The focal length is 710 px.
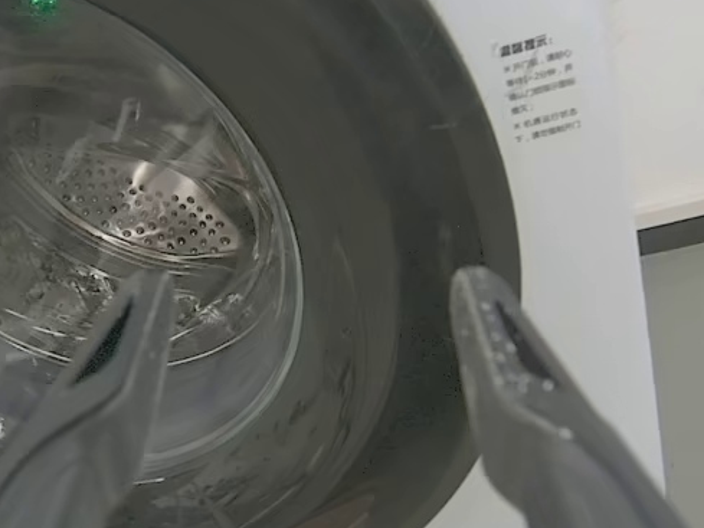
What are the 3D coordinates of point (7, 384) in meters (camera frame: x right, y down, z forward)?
(-0.223, 0.079, 0.446)

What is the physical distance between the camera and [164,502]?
0.433m

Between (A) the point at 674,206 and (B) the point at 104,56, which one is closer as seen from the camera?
(B) the point at 104,56

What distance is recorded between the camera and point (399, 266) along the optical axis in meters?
0.313

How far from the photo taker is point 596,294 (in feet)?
1.206

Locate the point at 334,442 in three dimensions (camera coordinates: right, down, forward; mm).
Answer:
(-10, 96, 383)

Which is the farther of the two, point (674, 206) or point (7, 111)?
point (674, 206)

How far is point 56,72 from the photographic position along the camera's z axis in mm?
361

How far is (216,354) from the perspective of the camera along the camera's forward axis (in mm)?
437

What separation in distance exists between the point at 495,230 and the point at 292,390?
162 mm

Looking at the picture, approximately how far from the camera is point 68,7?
1.079 feet

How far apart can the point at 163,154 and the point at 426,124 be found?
18.4 centimetres

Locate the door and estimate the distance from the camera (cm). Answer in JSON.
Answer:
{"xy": [314, 285], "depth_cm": 34.3}

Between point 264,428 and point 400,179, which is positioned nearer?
point 400,179

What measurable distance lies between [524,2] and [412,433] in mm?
206

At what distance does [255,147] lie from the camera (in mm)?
305

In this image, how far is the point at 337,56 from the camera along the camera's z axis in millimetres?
262

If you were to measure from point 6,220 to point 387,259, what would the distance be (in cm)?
24.8
